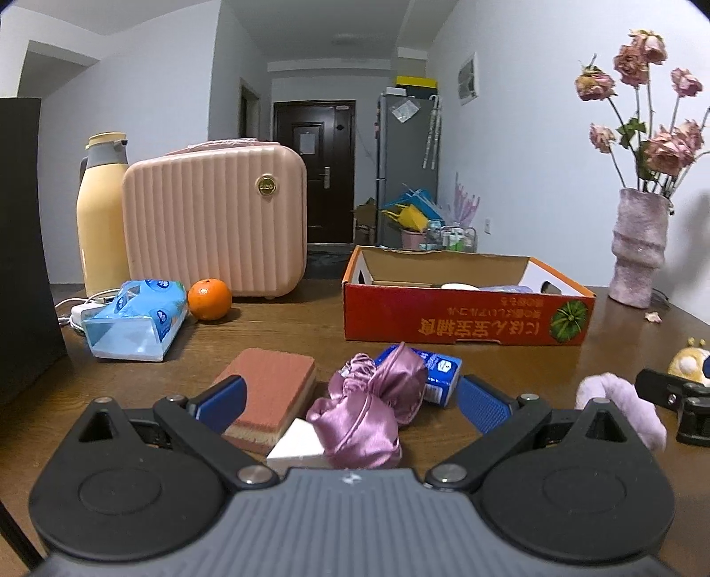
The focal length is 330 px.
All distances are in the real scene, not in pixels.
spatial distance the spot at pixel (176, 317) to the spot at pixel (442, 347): 0.3 m
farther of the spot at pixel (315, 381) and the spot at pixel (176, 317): the spot at pixel (176, 317)
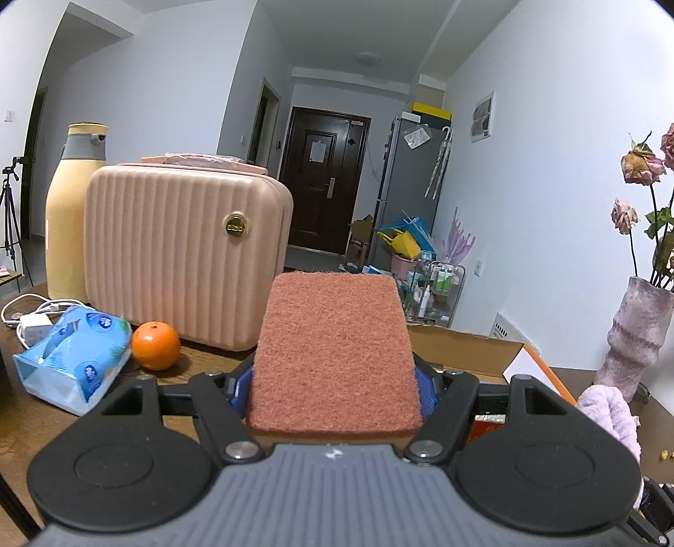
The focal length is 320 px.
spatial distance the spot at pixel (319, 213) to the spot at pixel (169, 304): 4.4 m
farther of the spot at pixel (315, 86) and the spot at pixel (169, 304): the spot at pixel (315, 86)
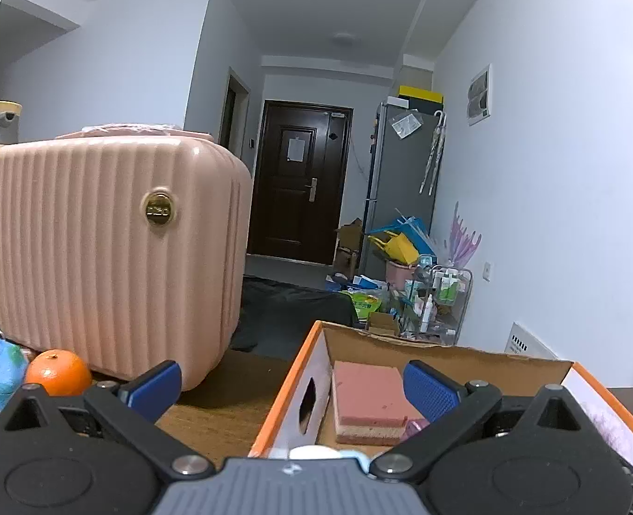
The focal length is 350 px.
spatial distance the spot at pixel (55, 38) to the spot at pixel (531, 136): 3.9 m
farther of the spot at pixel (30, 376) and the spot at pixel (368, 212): the spot at pixel (368, 212)
